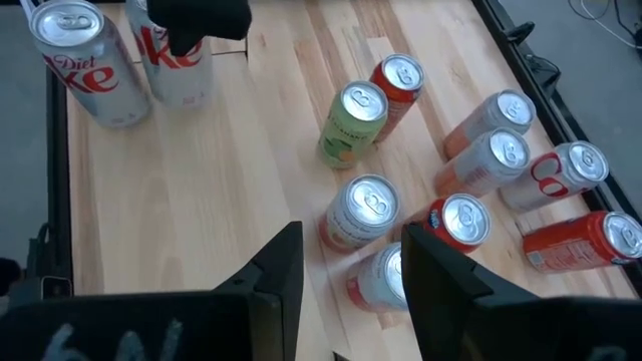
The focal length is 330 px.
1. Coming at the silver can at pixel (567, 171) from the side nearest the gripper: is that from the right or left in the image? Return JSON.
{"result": "left"}
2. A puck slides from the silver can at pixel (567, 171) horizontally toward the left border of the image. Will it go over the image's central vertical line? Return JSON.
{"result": "yes"}
